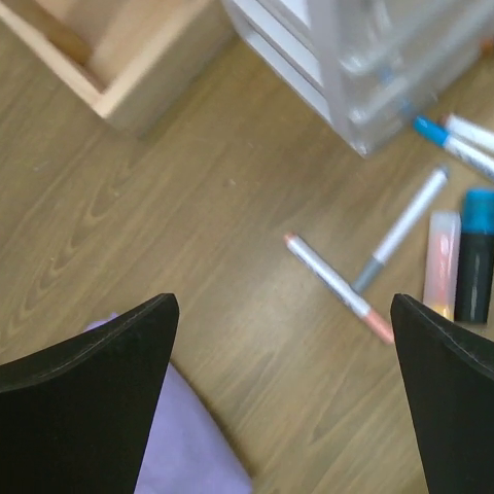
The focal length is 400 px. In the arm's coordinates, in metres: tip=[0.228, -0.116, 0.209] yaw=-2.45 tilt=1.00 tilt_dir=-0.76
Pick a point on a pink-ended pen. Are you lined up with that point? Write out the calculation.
Pink-ended pen: pixel (339, 288)
Where the gripper would land if it went straight down: (333, 300)
Gap right in the image ~ 0.005 m
Gap up in the image ~ 0.010 m
Image right, in the arm's axes = (cos(yaw), sin(yaw)) = (cos(-2.45), sin(-2.45)) = (-0.770, -0.638)
Image up, in the arm's axes = (-sin(yaw), cos(yaw)) = (0.638, -0.770)
Move = gap right * image right + gap up * image up = 0.005 * (-0.770, -0.638) + 0.010 * (0.638, -0.770) = (0.003, -0.011) m
Target = tip + move = (0.228, -0.116) + (0.003, -0.011) = (0.231, -0.127) m
Length of the move = sqrt(0.003**2 + (-0.011)**2) = 0.011 m
Lined up (within 0.02 m)? 0.011 < 0.02, so yes
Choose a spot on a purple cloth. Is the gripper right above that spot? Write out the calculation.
Purple cloth: pixel (179, 443)
Where the gripper would land if it went straight down: (333, 300)
Gap right in the image ~ -0.121 m
Gap up in the image ~ -0.114 m
Image right, in the arm's axes = (cos(yaw), sin(yaw)) = (cos(-2.45), sin(-2.45)) = (-0.770, -0.638)
Image up, in the arm's axes = (-sin(yaw), cos(yaw)) = (0.638, -0.770)
Move = gap right * image right + gap up * image up = -0.121 * (-0.770, -0.638) + (-0.114) * (0.638, -0.770) = (0.020, 0.165) m
Target = tip + move = (0.228, -0.116) + (0.020, 0.165) = (0.248, 0.049) m
Length of the move = sqrt(0.020**2 + 0.165**2) = 0.166 m
Lined up (within 0.02 m)? 0.166 >= 0.02, so no
